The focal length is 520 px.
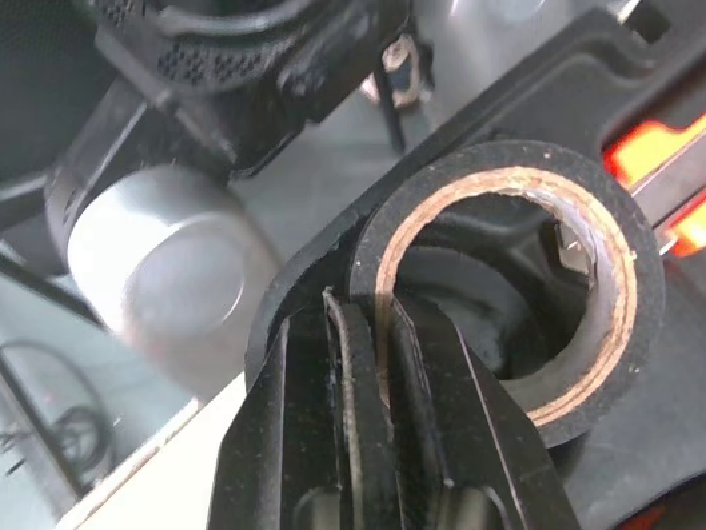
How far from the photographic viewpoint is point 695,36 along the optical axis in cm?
11.3

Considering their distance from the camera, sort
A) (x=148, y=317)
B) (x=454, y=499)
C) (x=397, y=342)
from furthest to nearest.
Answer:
(x=148, y=317), (x=397, y=342), (x=454, y=499)

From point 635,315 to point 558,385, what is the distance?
0.75 inches

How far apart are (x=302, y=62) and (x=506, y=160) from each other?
117 millimetres

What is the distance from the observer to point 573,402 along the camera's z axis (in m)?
0.097

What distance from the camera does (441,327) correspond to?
0.081 meters

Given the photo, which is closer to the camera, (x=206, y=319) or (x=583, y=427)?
(x=583, y=427)

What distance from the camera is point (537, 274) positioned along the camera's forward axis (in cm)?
12.7

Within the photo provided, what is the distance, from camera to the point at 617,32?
11.0cm

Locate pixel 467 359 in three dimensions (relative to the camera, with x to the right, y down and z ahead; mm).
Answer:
(16, 13, 75)

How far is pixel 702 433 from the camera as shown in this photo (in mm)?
118

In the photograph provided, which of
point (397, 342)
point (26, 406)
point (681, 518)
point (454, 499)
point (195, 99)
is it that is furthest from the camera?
point (26, 406)

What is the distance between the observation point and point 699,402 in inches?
4.67

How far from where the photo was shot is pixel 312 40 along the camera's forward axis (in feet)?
0.602

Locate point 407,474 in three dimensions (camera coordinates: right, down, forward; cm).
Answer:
(0.7, 2.7, 6.9)

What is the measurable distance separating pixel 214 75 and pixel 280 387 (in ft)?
0.461

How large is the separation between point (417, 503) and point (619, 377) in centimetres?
5.2

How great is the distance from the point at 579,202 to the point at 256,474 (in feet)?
0.244

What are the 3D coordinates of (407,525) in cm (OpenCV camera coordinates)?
(0.7, 3.3, 6.7)

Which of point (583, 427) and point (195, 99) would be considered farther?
point (195, 99)

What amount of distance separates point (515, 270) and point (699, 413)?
0.163ft

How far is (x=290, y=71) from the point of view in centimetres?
18.7

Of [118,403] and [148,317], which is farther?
[118,403]
